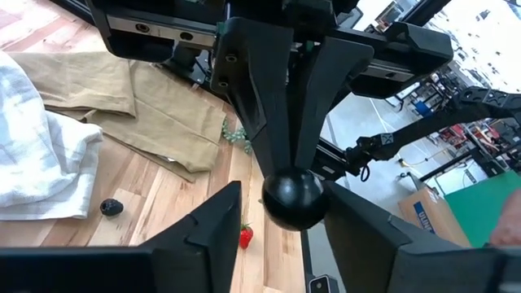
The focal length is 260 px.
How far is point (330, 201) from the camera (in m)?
0.095
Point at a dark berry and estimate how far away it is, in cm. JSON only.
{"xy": [111, 207], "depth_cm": 35.1}
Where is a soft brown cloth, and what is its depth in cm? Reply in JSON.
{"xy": [147, 111], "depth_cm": 51.4}
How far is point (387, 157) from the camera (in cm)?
82.8
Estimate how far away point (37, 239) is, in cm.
29.7
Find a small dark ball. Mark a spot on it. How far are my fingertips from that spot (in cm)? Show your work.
Where the fingertips would meet: pixel (286, 194), depth ~ 11.0 cm
Small dark ball: pixel (294, 198), depth ~ 9.4 cm
Forward = object depth - fingertip depth = 9.4 - 11.0 = -1.6 cm
Right of the fingertips ~ 0.1 cm
Down from the fingertips ~ -0.1 cm
Total distance = sqrt(forward**2 + right**2 + down**2) = sqrt((-1.6)**2 + 0.1**2 + (-0.1)**2) = 1.6 cm
